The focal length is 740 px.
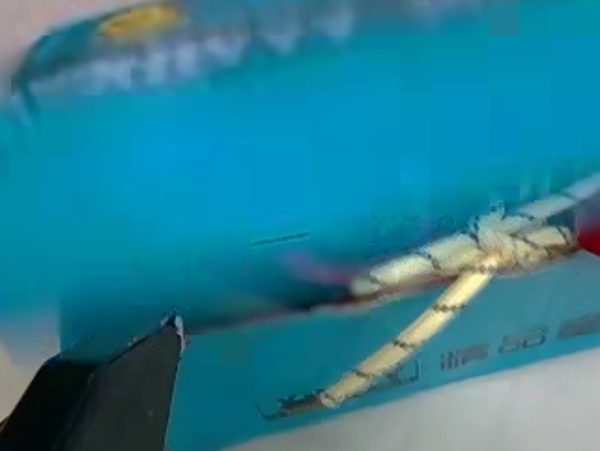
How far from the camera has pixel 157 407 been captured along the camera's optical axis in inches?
3.76

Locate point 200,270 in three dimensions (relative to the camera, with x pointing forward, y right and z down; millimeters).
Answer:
(149, -19, 9)

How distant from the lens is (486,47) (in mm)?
156

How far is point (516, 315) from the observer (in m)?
0.189

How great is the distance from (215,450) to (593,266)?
12.7 centimetres

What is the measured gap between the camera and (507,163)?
0.150m

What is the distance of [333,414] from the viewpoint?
0.226 metres

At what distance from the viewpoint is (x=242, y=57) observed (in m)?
0.169

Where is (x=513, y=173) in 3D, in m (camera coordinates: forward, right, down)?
(0.150, 0.044, -0.011)

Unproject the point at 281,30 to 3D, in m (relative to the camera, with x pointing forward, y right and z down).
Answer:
(0.176, -0.004, -0.044)

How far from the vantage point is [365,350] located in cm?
17.8

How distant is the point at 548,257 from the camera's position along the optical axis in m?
0.159

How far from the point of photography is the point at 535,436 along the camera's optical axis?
0.213m

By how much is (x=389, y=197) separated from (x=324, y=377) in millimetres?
63

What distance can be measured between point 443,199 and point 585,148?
3.2cm
